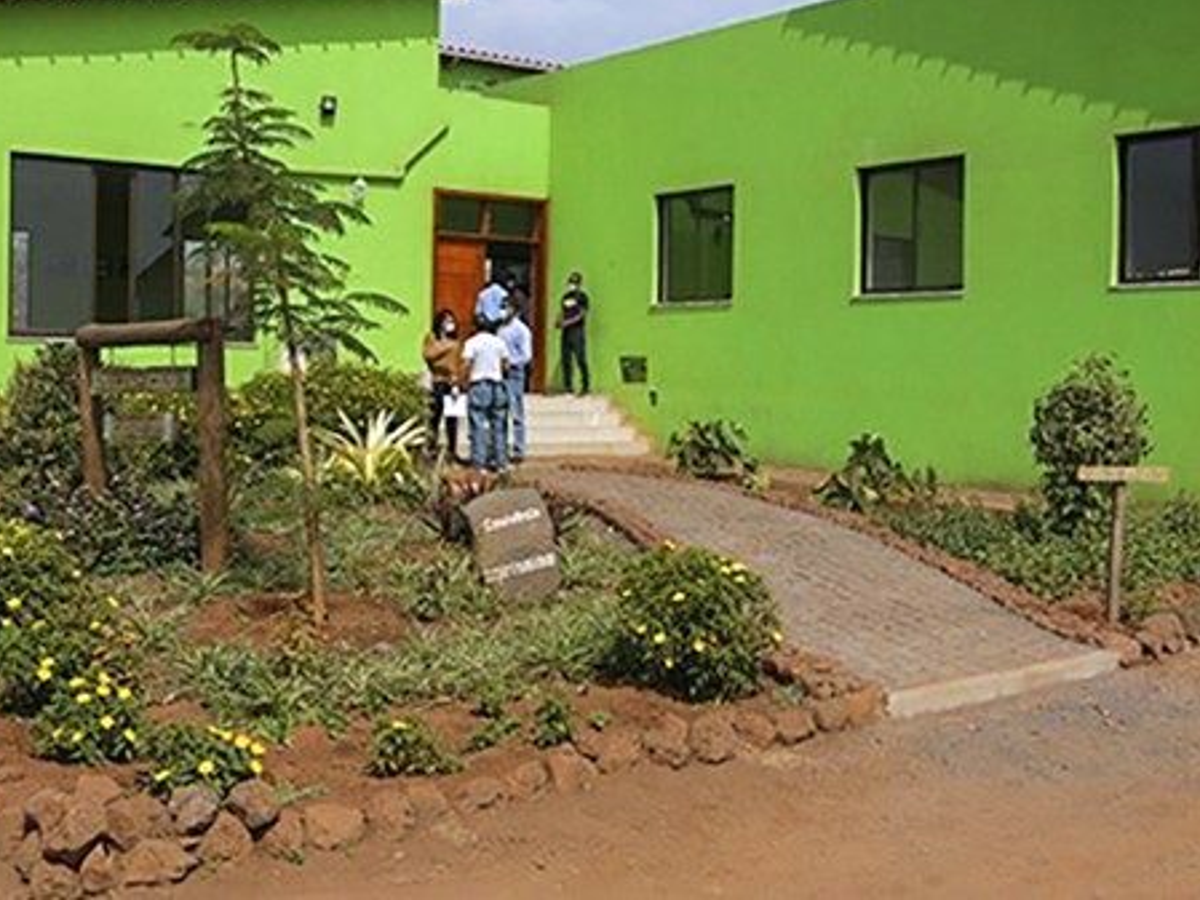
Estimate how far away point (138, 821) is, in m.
6.051
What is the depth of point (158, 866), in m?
5.938
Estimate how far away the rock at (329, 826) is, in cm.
629.7
